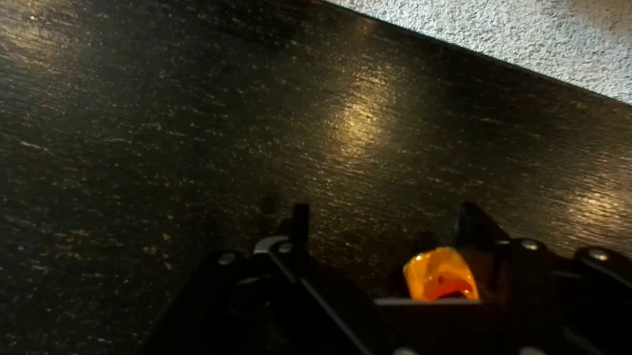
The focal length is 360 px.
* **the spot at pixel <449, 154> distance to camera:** 20 cm.
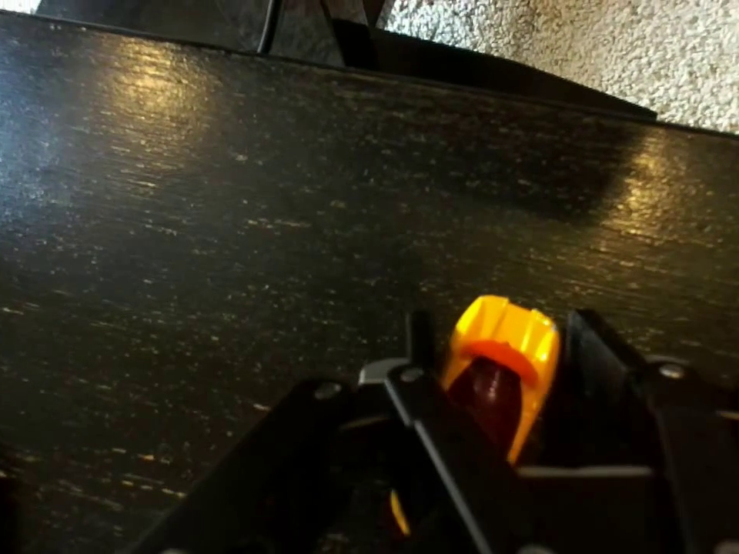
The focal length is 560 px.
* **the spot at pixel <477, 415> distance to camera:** 14 cm.
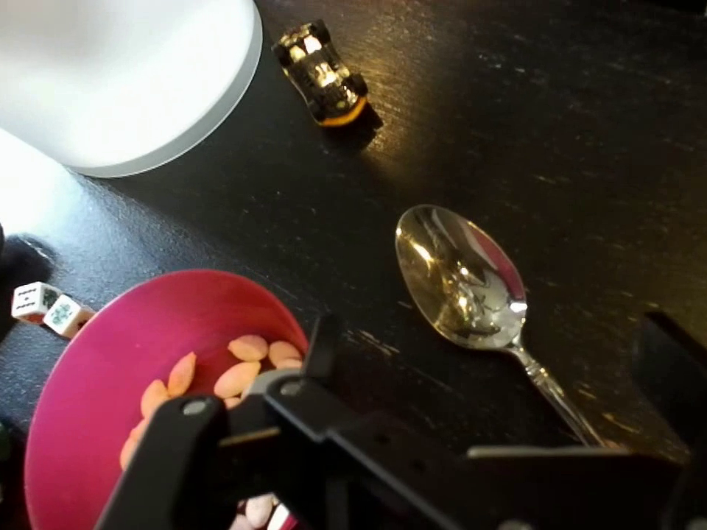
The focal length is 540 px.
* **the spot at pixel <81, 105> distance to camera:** 28 cm.
